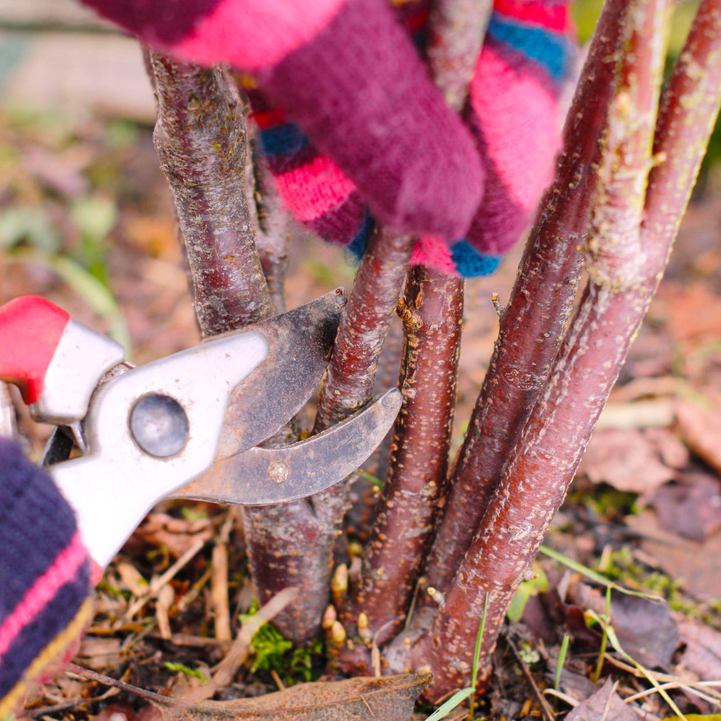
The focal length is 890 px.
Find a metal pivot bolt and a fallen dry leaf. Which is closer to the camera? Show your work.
Metal pivot bolt: at (159, 425), depth ≈ 21.1 cm
Fallen dry leaf: at (634, 623), depth ≈ 28.7 cm
Compare the depths: 21.1 < 28.7
Closer: metal pivot bolt
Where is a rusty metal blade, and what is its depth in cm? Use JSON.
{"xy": [297, 461], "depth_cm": 22.6}
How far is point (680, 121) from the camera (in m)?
0.186
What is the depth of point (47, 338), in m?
0.208
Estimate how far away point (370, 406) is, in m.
0.229
